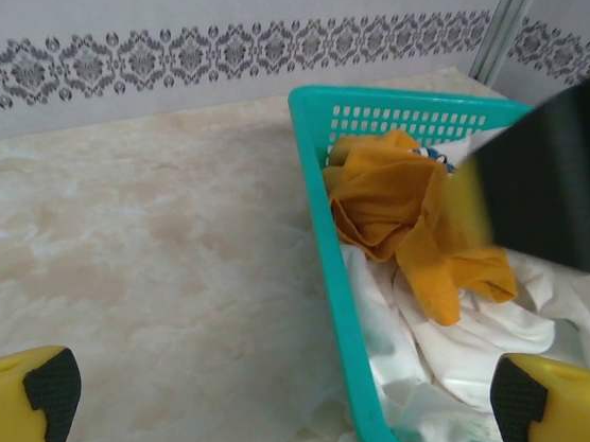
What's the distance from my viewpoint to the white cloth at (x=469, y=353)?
27.0 centimetres

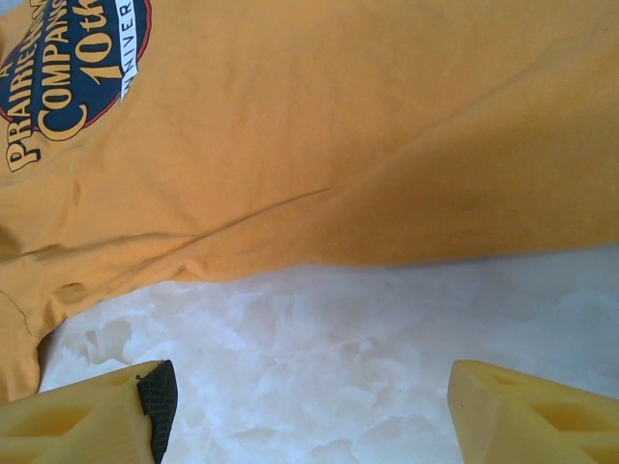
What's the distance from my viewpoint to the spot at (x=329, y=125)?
20.5 centimetres

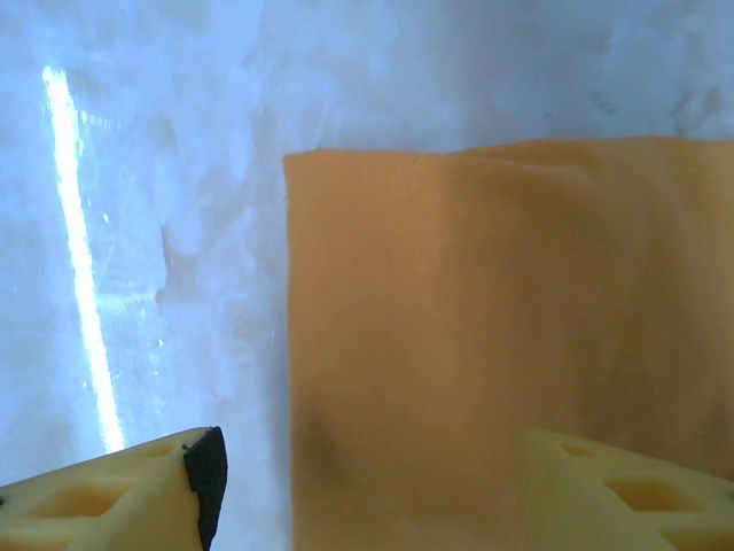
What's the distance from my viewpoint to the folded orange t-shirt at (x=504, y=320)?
13.7 centimetres

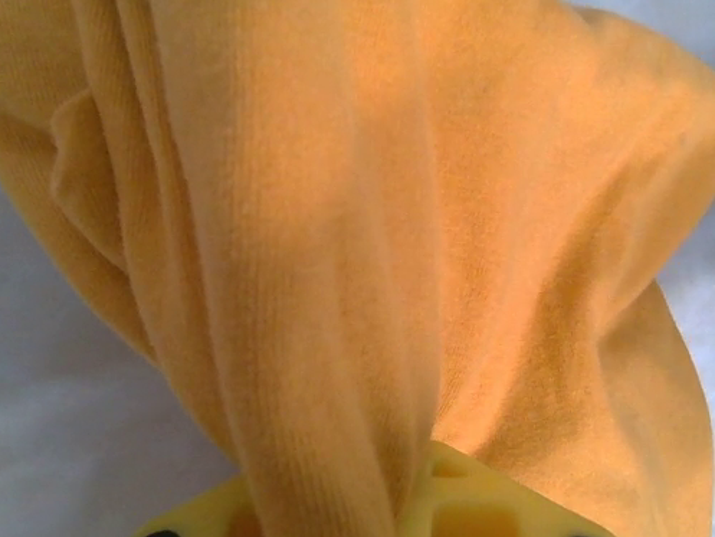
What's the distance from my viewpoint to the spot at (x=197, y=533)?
6.4 centimetres

